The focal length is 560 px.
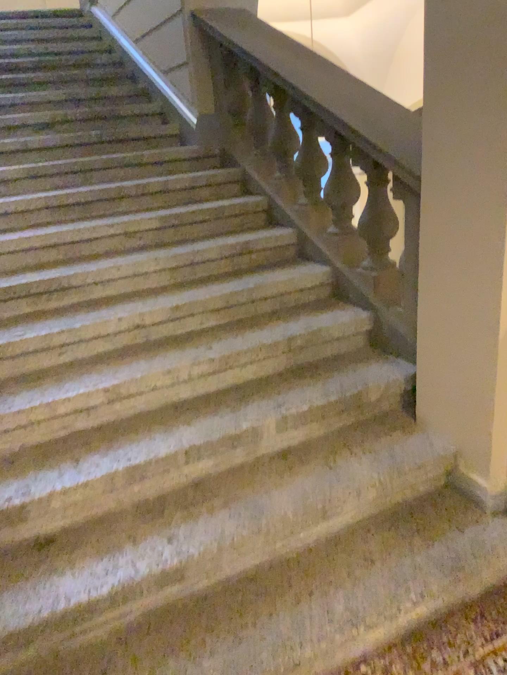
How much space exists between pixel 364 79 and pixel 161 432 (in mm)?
1961

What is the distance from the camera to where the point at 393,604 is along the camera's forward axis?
1.62m

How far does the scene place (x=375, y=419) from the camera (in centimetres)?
228

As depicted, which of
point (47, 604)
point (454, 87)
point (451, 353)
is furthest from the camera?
point (451, 353)

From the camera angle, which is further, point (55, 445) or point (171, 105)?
point (171, 105)

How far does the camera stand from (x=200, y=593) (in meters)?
1.69

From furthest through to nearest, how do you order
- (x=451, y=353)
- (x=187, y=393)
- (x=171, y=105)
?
(x=171, y=105) > (x=187, y=393) > (x=451, y=353)

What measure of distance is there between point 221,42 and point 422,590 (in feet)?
10.1

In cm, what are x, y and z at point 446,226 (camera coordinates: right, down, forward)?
(63, -33, 181)

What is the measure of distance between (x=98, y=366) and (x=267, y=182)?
159cm

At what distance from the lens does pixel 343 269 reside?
2.75m

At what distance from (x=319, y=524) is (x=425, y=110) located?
1.37 m

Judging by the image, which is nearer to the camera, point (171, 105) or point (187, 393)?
point (187, 393)

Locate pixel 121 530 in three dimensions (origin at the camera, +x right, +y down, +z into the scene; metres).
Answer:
(-0.42, 0.64, 1.80)

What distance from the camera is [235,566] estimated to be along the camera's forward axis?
1712 mm

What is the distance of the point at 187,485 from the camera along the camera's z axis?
197 centimetres

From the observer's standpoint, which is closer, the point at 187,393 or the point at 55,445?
the point at 55,445

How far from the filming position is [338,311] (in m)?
2.65

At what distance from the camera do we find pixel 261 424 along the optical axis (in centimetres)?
206

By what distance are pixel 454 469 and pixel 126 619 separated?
3.94ft

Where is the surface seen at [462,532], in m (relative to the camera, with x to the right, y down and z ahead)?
(0.70, 0.67, 1.87)

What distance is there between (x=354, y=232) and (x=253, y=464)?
125 centimetres

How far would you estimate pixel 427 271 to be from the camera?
1.93m
